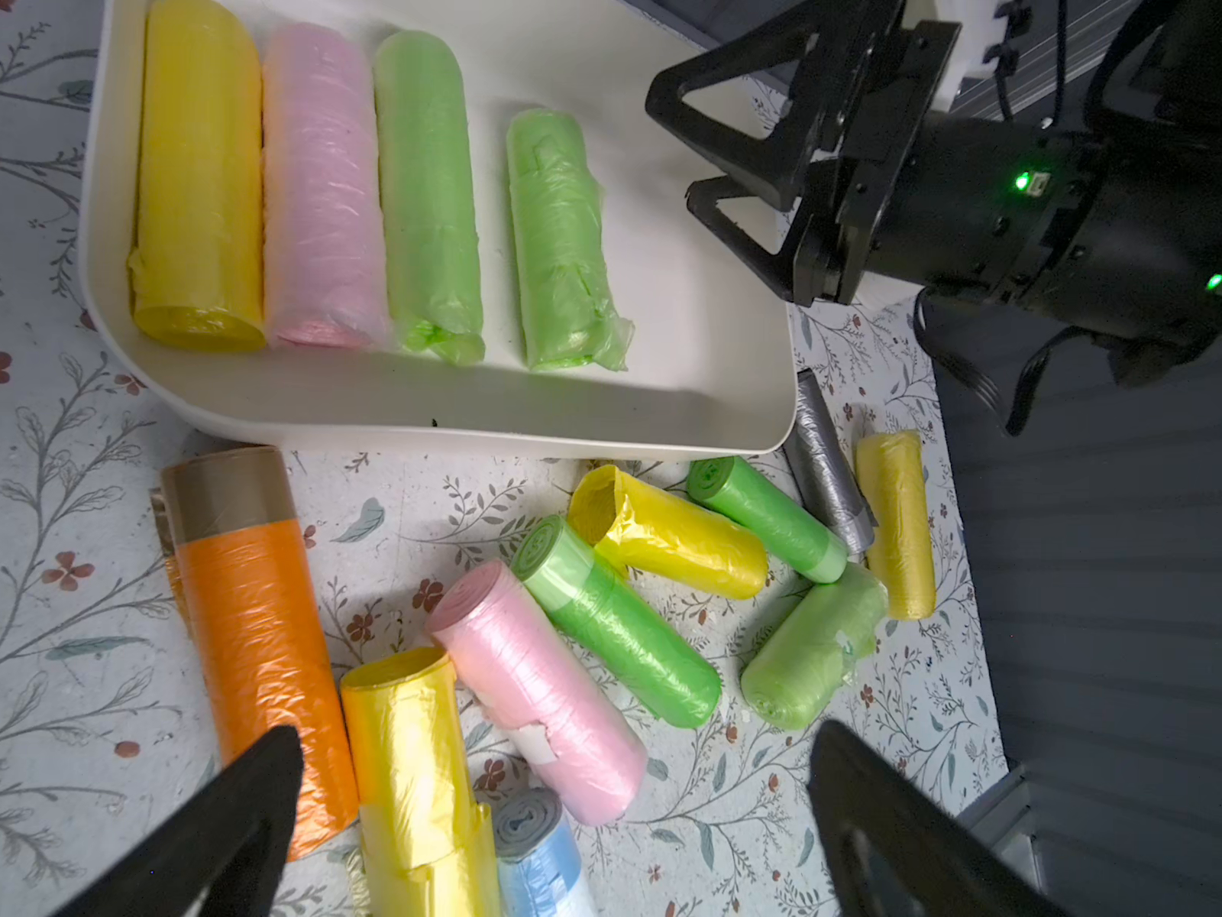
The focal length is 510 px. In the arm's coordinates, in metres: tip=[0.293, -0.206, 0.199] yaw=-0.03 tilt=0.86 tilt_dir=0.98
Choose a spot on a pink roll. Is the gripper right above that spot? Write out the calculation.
Pink roll: at (323, 183)
Going straight down, the gripper lands at: (350, 649)
Error right in the image: about -0.038 m
Error up in the image: about 0.185 m
Image right, in the arm's axes = (cos(yaw), sin(yaw)) = (cos(-0.03), sin(-0.03)) = (1.000, -0.030)
Image up, in the arm's axes = (-sin(yaw), cos(yaw)) = (0.030, 1.000)
Move = error right * image right + error up * image up = -0.038 * (1.000, -0.030) + 0.185 * (0.030, 1.000) = (-0.032, 0.186) m
New position = tip + move = (0.293, -0.206) + (-0.032, 0.186) = (0.261, -0.020) m
Length of the move = sqrt((-0.032)^2 + 0.186^2) = 0.189 m
Lined up (within 0.02 m)? 0.189 >= 0.02, so no
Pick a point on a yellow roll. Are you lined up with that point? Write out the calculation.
Yellow roll: at (199, 176)
Going straight down, the gripper lands at: (350, 649)
Error right in the image: about -0.080 m
Error up in the image: about 0.174 m
Image right, in the arm's axes = (cos(yaw), sin(yaw)) = (cos(-0.03), sin(-0.03)) = (1.000, -0.030)
Image up, in the arm's axes = (-sin(yaw), cos(yaw)) = (0.030, 1.000)
Move = error right * image right + error up * image up = -0.080 * (1.000, -0.030) + 0.174 * (0.030, 1.000) = (-0.075, 0.176) m
New position = tip + move = (0.293, -0.206) + (-0.075, 0.176) = (0.218, -0.030) m
Length of the move = sqrt((-0.075)^2 + 0.176^2) = 0.191 m
Lined up (within 0.02 m)? 0.191 >= 0.02, so no
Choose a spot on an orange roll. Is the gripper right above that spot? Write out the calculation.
Orange roll: at (255, 636)
Going straight down, the gripper lands at: (350, 649)
Error right in the image: about -0.043 m
Error up in the image: about 0.011 m
Image right, in the arm's axes = (cos(yaw), sin(yaw)) = (cos(-0.03), sin(-0.03)) = (1.000, -0.030)
Image up, in the arm's axes = (-sin(yaw), cos(yaw)) = (0.030, 1.000)
Move = error right * image right + error up * image up = -0.043 * (1.000, -0.030) + 0.011 * (0.030, 1.000) = (-0.043, 0.012) m
New position = tip + move = (0.293, -0.206) + (-0.043, 0.012) = (0.250, -0.194) m
Length of the move = sqrt((-0.043)^2 + 0.012^2) = 0.045 m
Lined up (within 0.02 m)? 0.045 >= 0.02, so no
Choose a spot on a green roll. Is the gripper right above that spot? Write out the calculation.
Green roll: at (425, 189)
Going straight down, the gripper lands at: (350, 649)
Error right in the image: about 0.006 m
Error up in the image: about 0.200 m
Image right, in the arm's axes = (cos(yaw), sin(yaw)) = (cos(-0.03), sin(-0.03)) = (1.000, -0.030)
Image up, in the arm's axes = (-sin(yaw), cos(yaw)) = (0.030, 1.000)
Move = error right * image right + error up * image up = 0.006 * (1.000, -0.030) + 0.200 * (0.030, 1.000) = (0.012, 0.200) m
New position = tip + move = (0.293, -0.206) + (0.012, 0.200) = (0.305, -0.006) m
Length of the move = sqrt(0.012^2 + 0.200^2) = 0.200 m
Lined up (within 0.02 m)? 0.200 >= 0.02, so no
